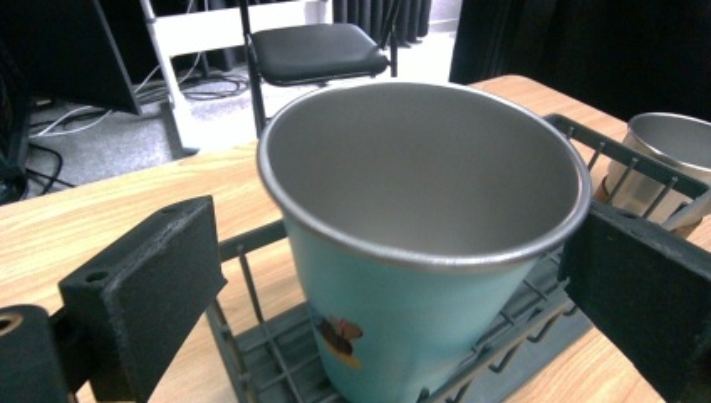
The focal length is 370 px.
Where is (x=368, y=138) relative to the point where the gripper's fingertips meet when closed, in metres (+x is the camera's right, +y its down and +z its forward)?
(-0.005, -0.031, 0.023)

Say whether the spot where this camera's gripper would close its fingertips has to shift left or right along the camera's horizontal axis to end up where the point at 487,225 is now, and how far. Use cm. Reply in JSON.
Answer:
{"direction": "right", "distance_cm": 3.8}

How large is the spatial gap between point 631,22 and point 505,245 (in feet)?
4.529

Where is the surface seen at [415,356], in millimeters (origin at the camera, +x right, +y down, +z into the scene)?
(17, 44, 104)

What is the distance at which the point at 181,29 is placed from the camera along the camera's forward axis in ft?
4.795

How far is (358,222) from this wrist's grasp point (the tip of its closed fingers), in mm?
41

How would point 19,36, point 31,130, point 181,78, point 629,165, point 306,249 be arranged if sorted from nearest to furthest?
1. point 306,249
2. point 629,165
3. point 19,36
4. point 31,130
5. point 181,78

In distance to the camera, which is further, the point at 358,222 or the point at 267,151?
the point at 358,222

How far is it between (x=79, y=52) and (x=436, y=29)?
200.5 cm

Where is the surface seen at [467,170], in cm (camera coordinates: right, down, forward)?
(4.1, -1.2, 13.4)

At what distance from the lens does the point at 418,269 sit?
0.069 metres

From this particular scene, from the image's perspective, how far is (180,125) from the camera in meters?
1.550

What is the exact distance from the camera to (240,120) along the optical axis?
1618 millimetres

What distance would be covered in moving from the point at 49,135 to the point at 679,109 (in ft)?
7.466

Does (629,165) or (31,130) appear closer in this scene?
(629,165)

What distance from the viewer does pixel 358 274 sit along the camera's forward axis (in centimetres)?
7.7

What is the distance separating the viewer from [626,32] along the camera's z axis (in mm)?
1122

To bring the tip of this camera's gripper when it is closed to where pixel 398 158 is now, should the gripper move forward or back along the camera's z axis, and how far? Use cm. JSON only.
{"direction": "forward", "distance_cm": 3.0}

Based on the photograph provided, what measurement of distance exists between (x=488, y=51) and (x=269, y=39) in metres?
0.768

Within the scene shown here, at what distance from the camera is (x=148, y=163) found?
139.8 cm

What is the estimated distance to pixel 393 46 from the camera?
1094 millimetres

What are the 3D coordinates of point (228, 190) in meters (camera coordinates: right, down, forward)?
(-0.114, -0.010, 0.329)

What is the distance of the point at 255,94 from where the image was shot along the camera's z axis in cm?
104.0

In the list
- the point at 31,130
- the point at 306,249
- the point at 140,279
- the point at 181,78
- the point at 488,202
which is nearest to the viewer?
the point at 140,279

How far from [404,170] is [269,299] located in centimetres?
14.6

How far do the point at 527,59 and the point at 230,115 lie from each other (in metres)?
1.268

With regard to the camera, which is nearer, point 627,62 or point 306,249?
point 306,249
